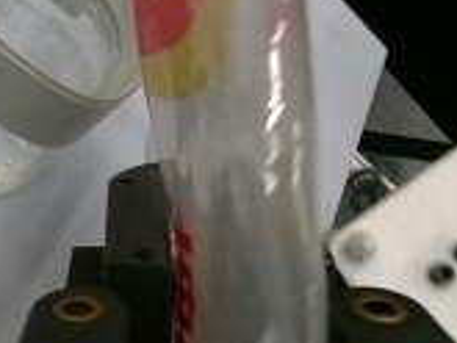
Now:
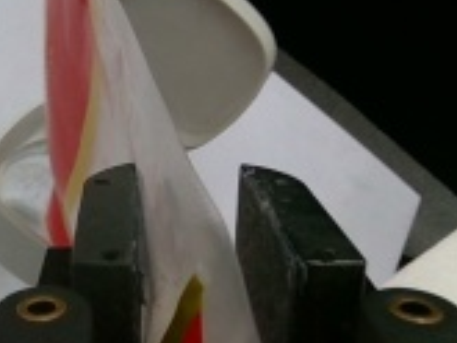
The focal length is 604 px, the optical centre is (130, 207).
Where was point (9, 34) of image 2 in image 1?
out of view
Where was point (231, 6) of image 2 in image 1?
out of view
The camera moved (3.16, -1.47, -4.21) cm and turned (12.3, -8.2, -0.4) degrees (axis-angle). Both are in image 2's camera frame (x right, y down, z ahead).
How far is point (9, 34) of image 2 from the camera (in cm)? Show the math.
Match in image 1: out of view, so can't triangulate
Depth by eye ≈ 41.4 cm
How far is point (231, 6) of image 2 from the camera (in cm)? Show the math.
Match in image 1: out of view, so can't triangulate
Depth by eye ≈ 23.1 cm
